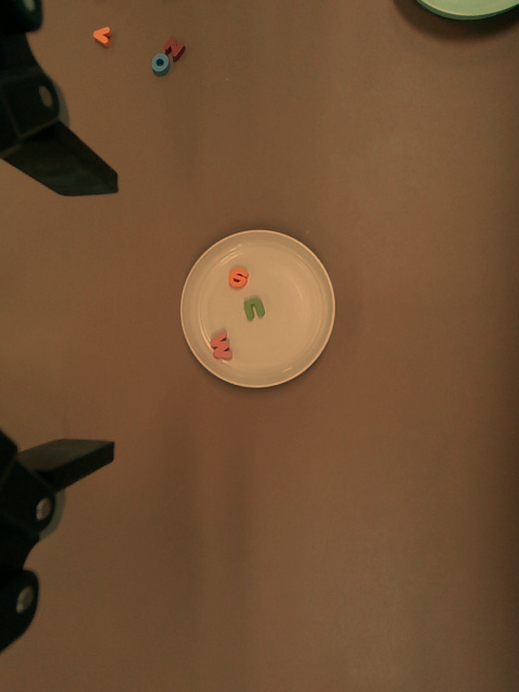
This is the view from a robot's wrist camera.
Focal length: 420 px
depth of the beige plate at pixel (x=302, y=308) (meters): 0.537
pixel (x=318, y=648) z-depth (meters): 0.535
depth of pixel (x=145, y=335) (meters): 0.580
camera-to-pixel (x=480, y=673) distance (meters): 0.502
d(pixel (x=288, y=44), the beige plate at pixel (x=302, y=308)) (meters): 0.353
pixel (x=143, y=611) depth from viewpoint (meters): 0.576
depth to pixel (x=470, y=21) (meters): 0.511
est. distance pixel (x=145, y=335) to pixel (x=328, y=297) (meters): 0.255
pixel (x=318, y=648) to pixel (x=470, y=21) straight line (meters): 0.811
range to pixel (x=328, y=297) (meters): 0.518
